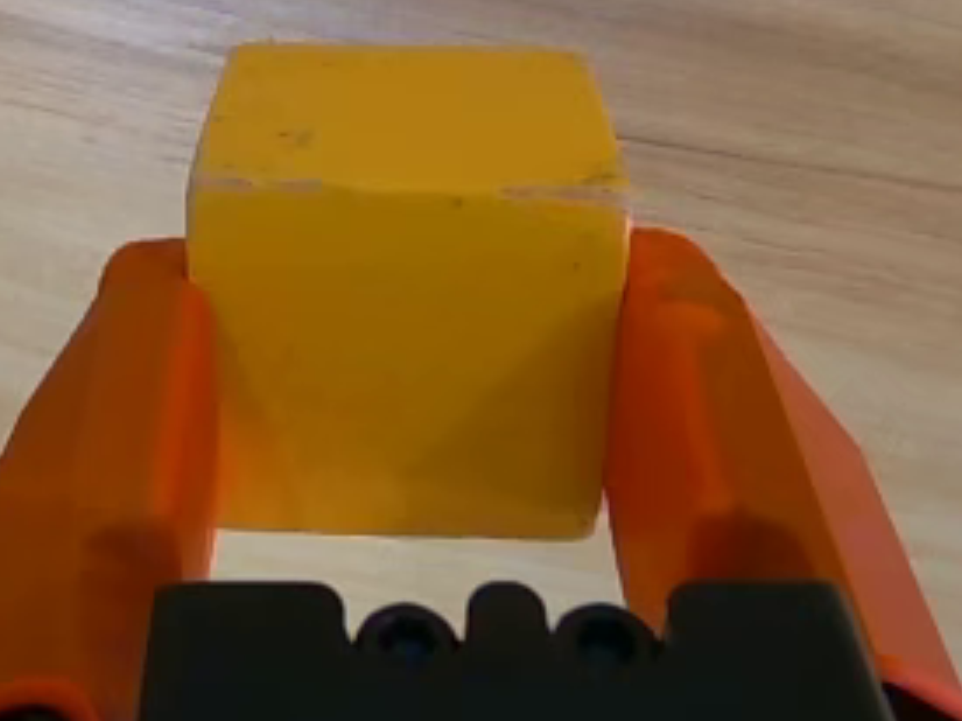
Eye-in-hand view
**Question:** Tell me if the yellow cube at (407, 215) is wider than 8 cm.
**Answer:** No.

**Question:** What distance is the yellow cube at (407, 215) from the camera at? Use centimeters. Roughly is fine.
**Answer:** The camera is 13 cm from the yellow cube at (407, 215).

